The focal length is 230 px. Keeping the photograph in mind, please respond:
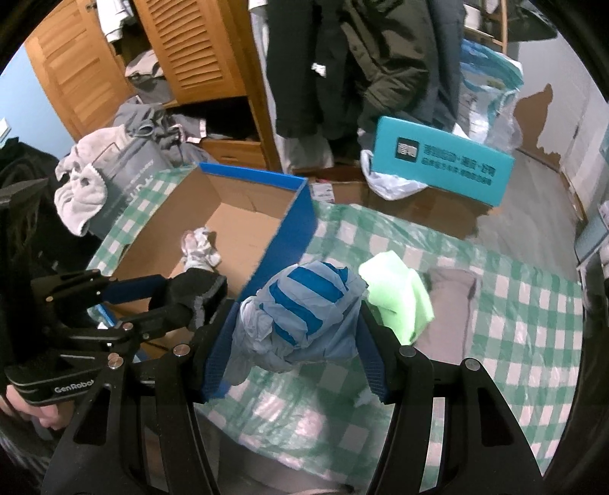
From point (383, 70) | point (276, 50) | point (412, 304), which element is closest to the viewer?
point (412, 304)

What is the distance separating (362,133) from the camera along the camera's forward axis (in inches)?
22.97

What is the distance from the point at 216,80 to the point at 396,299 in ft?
2.681

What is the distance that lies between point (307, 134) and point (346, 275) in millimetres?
565

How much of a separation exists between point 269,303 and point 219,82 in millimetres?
816

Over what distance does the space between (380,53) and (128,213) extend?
76.6cm

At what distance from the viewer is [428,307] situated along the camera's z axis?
0.245 metres

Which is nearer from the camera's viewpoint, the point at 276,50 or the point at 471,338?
the point at 471,338

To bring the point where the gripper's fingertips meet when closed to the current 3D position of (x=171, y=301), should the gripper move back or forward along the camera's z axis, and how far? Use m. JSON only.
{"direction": "forward", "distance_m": 0.021}

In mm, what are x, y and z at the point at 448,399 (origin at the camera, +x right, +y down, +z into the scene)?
(55, 54, 56)

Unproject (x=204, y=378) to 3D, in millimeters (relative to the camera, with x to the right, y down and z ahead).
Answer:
(-29, 43, 64)

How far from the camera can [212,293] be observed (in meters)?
0.160

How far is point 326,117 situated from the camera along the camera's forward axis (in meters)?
0.532

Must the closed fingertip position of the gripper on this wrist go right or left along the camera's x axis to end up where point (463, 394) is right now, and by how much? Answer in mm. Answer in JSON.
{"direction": "right", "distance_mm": 52}

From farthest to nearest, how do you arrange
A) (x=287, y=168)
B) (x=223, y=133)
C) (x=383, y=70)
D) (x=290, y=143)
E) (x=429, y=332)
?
(x=223, y=133), (x=287, y=168), (x=290, y=143), (x=383, y=70), (x=429, y=332)

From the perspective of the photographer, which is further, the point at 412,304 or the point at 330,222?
the point at 330,222

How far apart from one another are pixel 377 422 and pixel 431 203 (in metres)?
0.504

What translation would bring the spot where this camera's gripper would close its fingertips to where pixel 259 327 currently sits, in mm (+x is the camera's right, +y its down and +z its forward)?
(-16, -2, -34)

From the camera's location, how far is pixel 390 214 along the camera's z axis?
2.031 feet

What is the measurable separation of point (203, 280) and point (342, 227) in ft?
0.814

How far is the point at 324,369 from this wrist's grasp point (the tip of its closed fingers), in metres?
0.187

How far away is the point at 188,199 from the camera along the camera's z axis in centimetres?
38.9

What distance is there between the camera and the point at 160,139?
2.663 feet

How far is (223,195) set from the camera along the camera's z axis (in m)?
0.436

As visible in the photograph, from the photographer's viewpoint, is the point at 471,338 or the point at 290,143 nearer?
the point at 471,338

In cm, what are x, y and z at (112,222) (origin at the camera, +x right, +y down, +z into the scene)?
(-53.2, -6.9, 53.2)

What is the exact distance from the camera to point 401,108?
406mm
